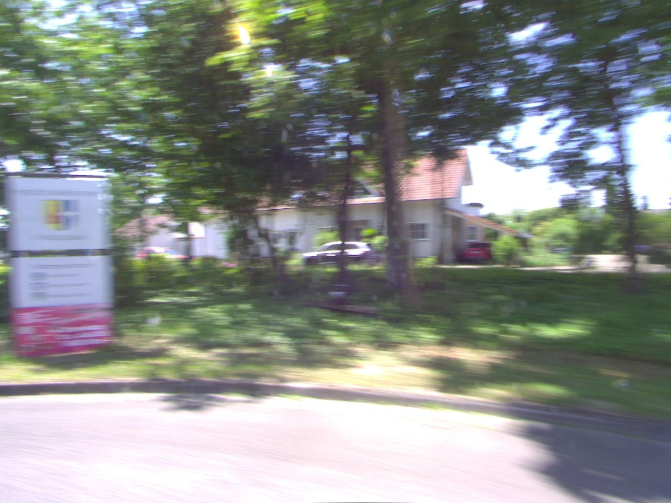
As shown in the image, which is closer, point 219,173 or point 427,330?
point 427,330

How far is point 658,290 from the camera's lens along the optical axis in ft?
29.0

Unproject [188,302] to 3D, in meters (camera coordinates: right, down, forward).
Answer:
(-3.62, 1.21, 10.43)

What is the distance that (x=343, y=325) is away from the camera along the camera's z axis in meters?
6.70

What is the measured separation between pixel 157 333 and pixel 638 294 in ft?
29.9

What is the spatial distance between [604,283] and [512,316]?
18.1ft

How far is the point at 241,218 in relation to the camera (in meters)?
14.1

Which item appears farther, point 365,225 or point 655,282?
point 365,225

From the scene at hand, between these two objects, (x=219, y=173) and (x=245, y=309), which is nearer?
(x=245, y=309)

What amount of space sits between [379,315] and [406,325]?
625 mm

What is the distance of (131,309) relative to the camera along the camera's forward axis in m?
9.02

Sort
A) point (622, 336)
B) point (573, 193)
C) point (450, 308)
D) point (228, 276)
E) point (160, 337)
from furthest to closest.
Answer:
point (228, 276)
point (573, 193)
point (450, 308)
point (160, 337)
point (622, 336)

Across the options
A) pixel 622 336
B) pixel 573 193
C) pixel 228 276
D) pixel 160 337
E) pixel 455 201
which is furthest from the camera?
pixel 455 201

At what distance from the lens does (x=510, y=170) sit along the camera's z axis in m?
14.6

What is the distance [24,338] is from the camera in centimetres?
622

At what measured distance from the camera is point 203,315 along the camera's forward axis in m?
8.07

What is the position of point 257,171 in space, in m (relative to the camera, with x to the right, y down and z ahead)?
(-1.84, -1.83, 9.98)

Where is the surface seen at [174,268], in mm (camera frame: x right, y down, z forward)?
(-7352, 775, 19430)

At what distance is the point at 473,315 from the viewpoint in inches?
278

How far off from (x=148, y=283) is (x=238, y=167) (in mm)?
8135

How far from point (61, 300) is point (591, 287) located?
11233 mm

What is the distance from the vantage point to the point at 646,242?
26.1 feet

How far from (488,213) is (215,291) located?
30.2m
